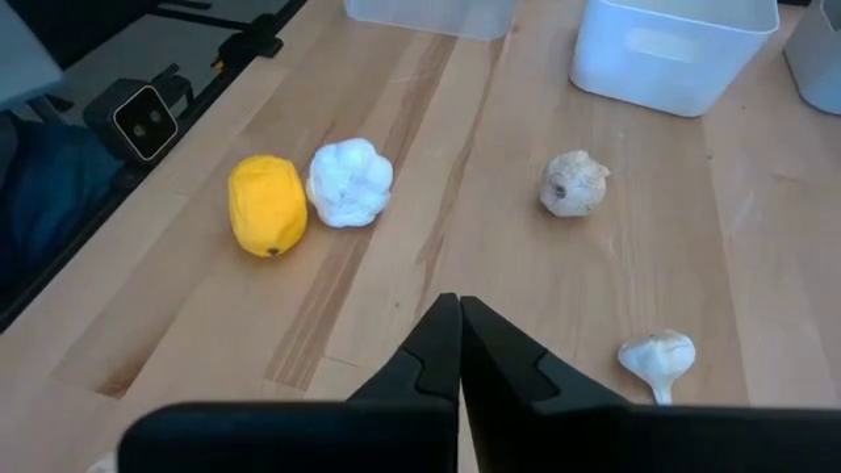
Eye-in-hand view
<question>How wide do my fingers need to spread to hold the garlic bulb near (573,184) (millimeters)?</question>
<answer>About 40 millimeters across.</answer>
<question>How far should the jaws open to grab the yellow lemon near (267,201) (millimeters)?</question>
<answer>About 44 millimeters across.</answer>
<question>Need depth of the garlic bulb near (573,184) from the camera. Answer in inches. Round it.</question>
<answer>Close to 11 inches.</answer>
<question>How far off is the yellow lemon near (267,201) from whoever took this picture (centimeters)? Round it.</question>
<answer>I'd say 25 centimeters.</answer>
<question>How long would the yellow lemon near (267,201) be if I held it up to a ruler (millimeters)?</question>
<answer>Approximately 64 millimeters.</answer>
